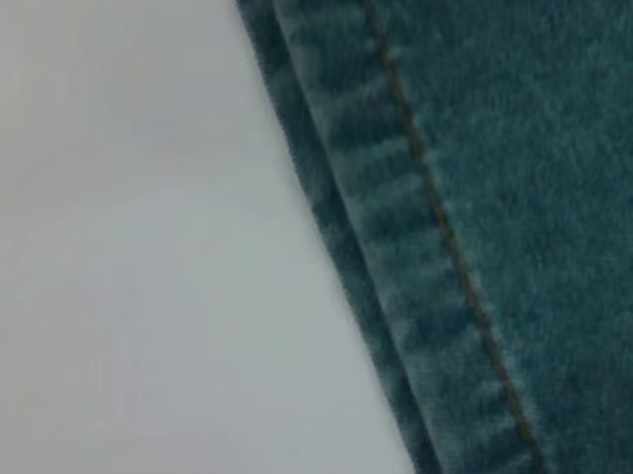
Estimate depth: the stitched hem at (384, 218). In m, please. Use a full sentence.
The stitched hem at (384, 218) sits 0.201 m from the camera.
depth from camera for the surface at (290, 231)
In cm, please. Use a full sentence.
In camera coordinates, the surface at (290, 231) has a depth of 20.9 cm.
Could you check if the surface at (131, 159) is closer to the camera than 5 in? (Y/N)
N.
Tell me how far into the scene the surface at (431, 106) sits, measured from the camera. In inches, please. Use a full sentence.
Seen from the camera, the surface at (431, 106) lies at a depth of 7.7 in.
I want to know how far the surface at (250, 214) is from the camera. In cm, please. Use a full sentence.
From where the picture was taken, the surface at (250, 214) is about 21.2 cm away.
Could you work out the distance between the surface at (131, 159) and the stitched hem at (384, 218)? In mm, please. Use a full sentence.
A string stretched from the surface at (131, 159) to the stitched hem at (384, 218) would measure 51 mm.
